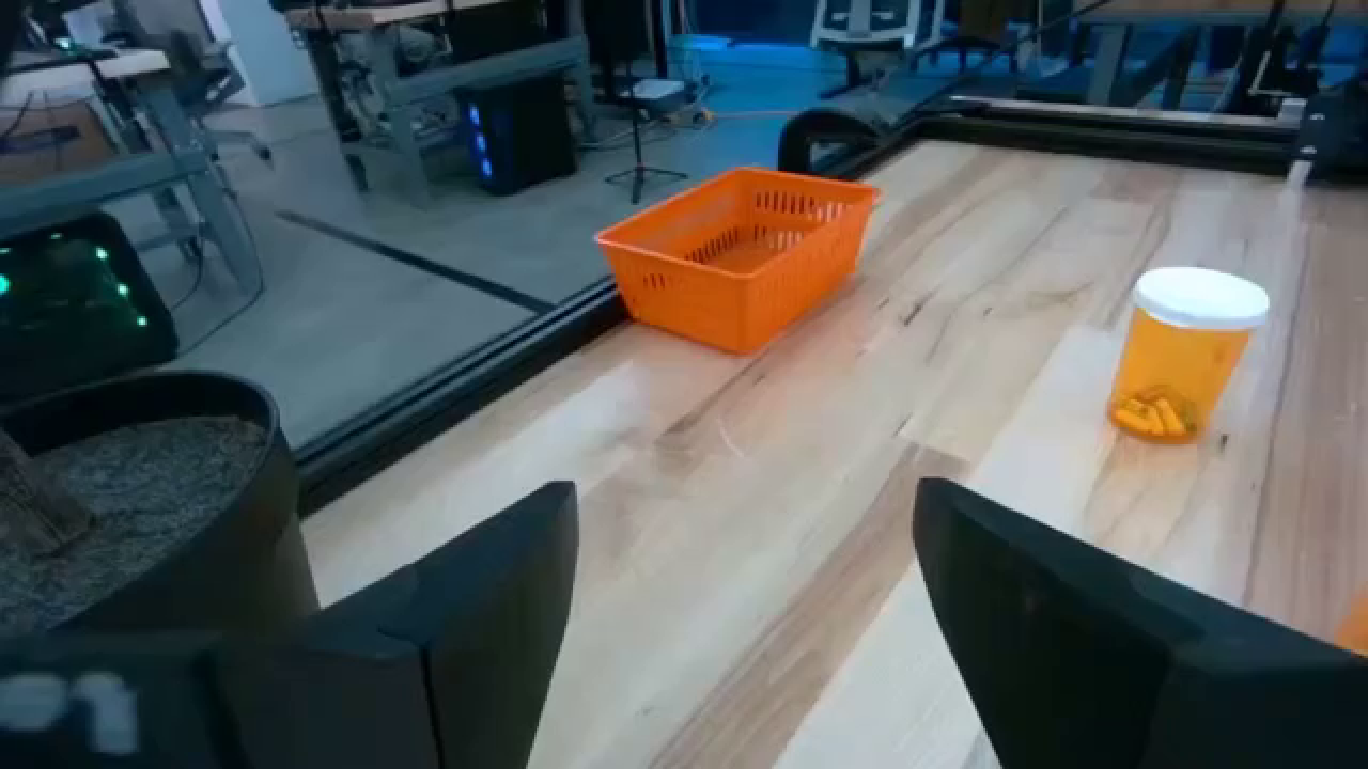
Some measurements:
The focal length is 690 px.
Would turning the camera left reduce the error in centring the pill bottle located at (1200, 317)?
no
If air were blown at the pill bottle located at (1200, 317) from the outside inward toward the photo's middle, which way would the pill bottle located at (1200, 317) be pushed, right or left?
left
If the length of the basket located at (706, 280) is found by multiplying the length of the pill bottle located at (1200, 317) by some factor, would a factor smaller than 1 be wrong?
yes
